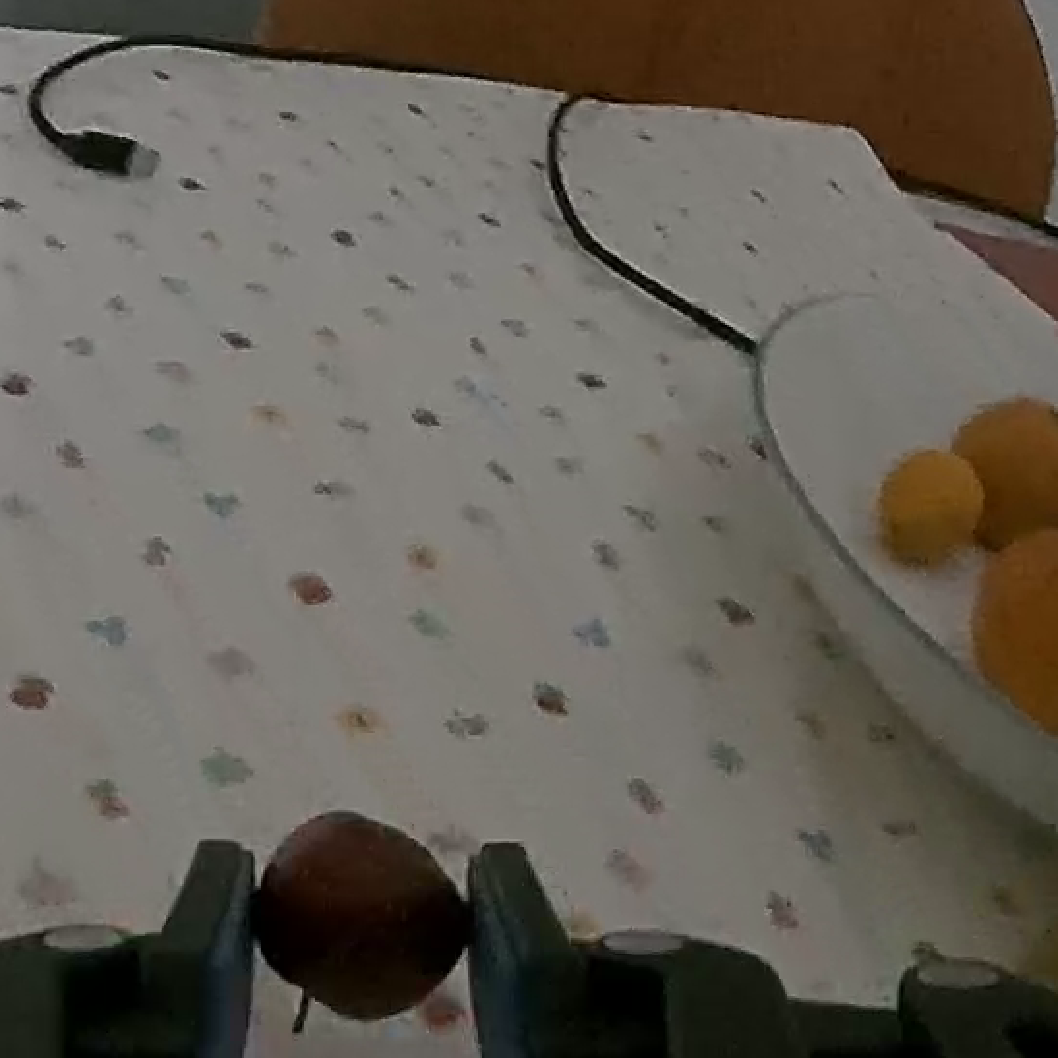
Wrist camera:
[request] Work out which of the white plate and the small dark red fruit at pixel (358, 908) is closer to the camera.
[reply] small dark red fruit
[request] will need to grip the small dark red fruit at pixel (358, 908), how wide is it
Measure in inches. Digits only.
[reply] 0.9
